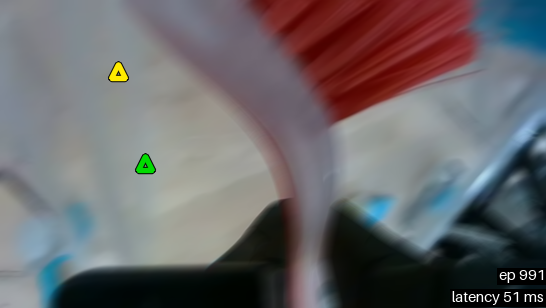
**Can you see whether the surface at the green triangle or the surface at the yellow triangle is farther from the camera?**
surface at the green triangle

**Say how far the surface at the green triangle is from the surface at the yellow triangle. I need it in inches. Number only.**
3.4

